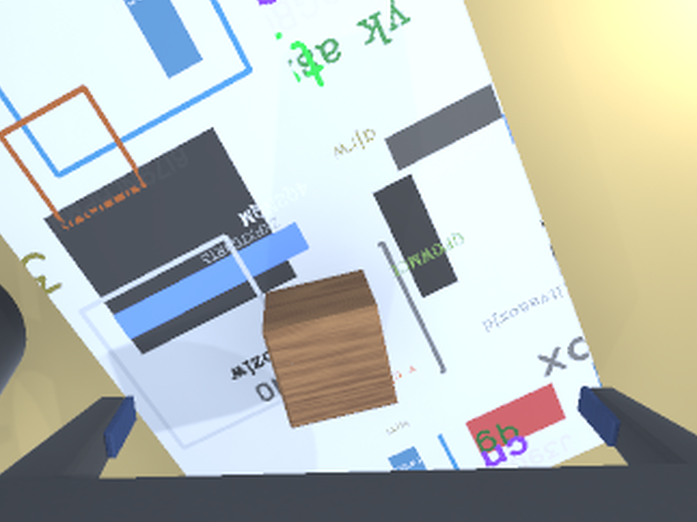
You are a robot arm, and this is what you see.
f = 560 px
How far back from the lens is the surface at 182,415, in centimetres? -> 21.2
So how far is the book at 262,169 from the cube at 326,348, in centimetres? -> 6.4
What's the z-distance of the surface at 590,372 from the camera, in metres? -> 0.226
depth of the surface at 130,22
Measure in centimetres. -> 17.0
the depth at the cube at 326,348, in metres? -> 0.170
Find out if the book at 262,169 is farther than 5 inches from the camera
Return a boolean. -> true
